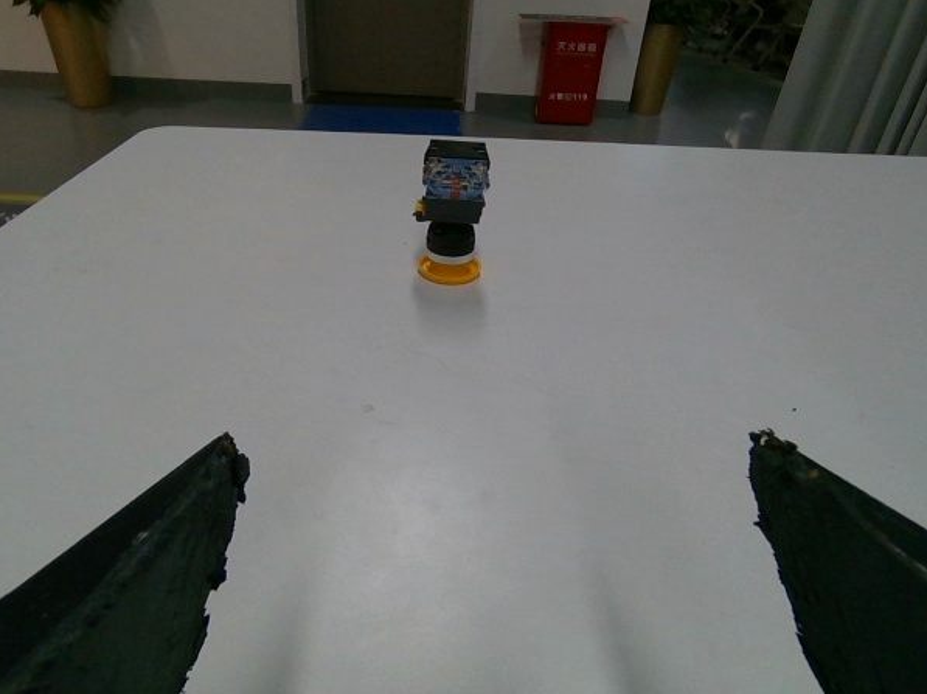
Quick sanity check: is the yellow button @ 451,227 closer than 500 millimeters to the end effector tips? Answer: Yes
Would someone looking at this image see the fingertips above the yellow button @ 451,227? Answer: No
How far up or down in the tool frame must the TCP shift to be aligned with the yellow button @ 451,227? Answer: Down 61 millimeters
